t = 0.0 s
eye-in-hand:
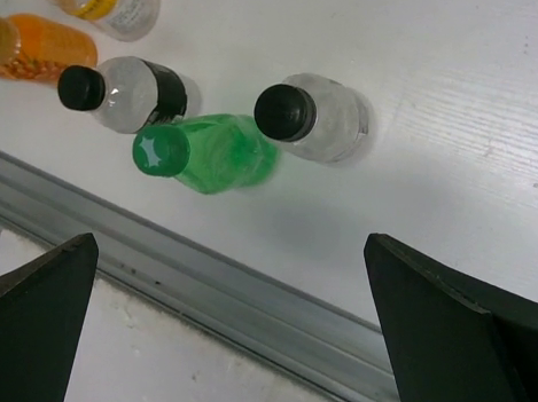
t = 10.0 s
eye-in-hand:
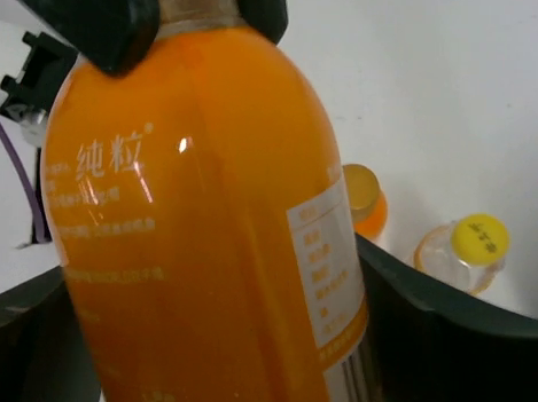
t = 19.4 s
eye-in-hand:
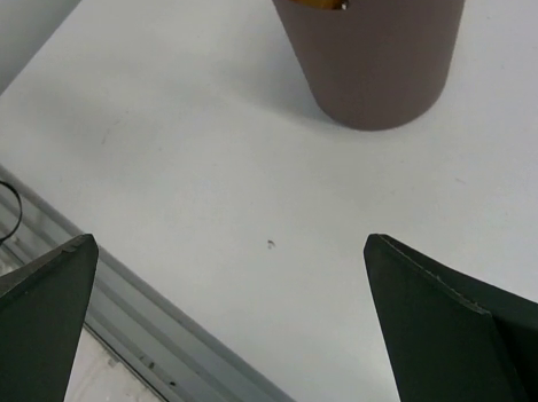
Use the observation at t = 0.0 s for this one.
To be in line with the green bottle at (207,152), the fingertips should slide 1.5 centimetres left.
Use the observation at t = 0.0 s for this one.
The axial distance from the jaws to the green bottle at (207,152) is 11.8 centimetres.
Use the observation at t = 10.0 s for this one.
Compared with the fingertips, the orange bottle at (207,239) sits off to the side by 0.3 centimetres left.
